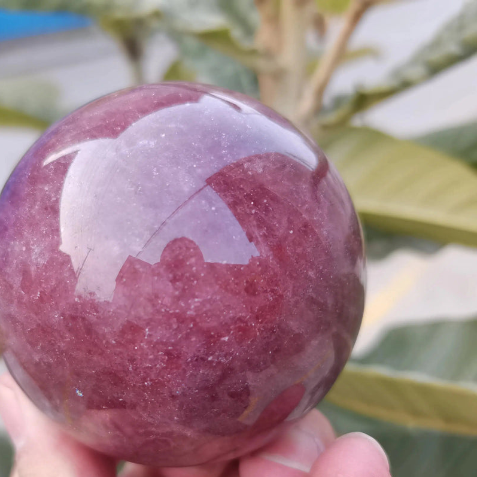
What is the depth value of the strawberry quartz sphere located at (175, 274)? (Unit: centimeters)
Close to 15.9 centimeters.
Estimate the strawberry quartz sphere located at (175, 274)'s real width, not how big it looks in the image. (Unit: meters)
roughly 0.061 meters
